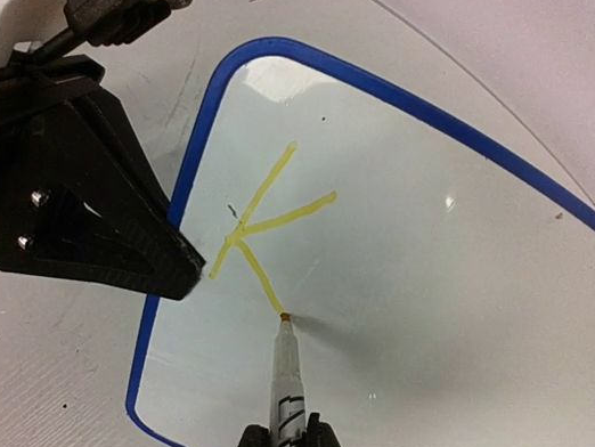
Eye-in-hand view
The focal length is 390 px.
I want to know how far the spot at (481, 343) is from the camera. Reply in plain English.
The camera is 13.0 centimeters from the spot at (481, 343).
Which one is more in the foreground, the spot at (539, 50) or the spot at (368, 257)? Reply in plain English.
The spot at (368, 257), by the look of it.
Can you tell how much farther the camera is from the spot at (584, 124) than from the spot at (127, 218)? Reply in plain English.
32.6 centimeters, approximately.
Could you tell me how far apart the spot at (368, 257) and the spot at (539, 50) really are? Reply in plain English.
Best guess: 52.3 centimeters.
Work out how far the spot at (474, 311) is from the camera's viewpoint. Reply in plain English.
Depth: 12.5 centimeters.
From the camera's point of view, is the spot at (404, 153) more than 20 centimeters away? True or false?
False.
